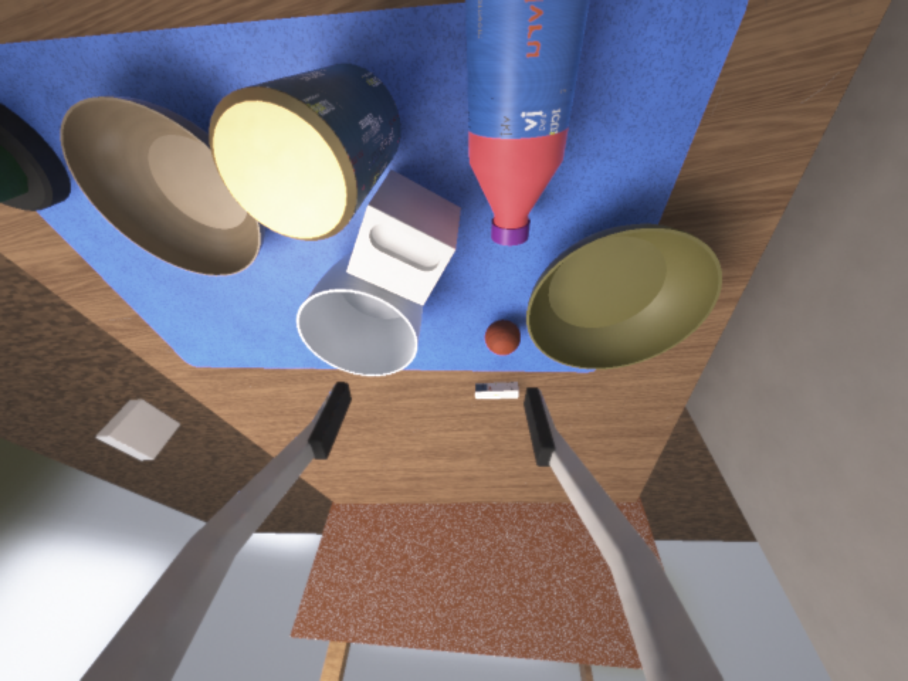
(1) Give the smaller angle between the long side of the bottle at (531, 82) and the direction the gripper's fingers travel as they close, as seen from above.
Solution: 86°.
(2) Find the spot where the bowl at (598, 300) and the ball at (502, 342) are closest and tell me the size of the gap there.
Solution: 1.9 cm.
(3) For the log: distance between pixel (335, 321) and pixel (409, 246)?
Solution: 14.6 cm.
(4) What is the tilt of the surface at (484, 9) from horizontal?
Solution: 44°.
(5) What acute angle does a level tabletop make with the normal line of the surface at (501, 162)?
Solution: 69°.
